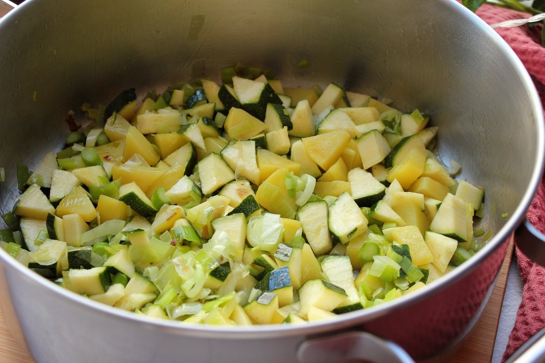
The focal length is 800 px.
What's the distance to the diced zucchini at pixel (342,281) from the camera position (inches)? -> That's 13.6 inches.
